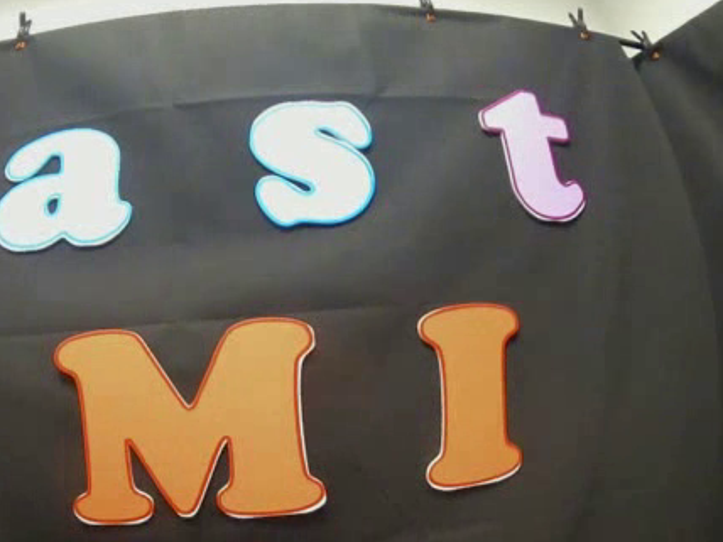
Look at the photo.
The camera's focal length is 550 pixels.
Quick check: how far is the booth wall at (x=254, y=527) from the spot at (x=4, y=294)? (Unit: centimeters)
about 53.8 cm
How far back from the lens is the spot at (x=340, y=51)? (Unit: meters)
about 0.942 m
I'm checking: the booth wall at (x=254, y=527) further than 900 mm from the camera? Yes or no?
no
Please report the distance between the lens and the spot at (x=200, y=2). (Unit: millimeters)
about 1020 mm
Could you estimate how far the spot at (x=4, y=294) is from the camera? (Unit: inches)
about 26.7 in
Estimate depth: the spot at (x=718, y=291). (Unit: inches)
about 37.1 in
